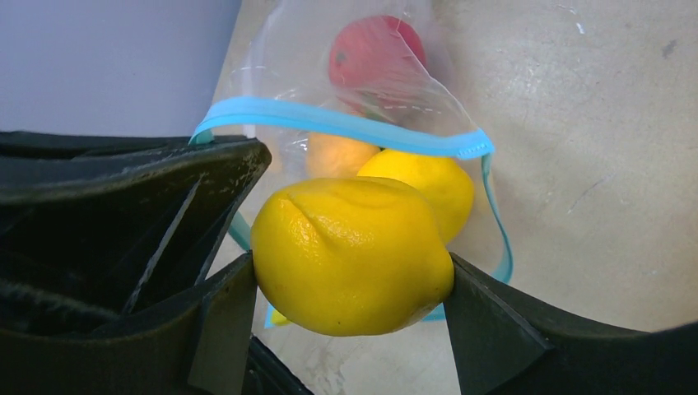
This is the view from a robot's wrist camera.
After a 90-degree clockwise rotation of the image, is the yellow lemon at 355,267 positioned below or above the zipper at 240,110? -> Below
Is the zipper at 240,110's pixel x-coordinate greater than half the image width? -> No
If you read the image row by row starting at the top edge, which of the zipper at 240,110 or the yellow lemon at 355,267 comes up first? -> The zipper
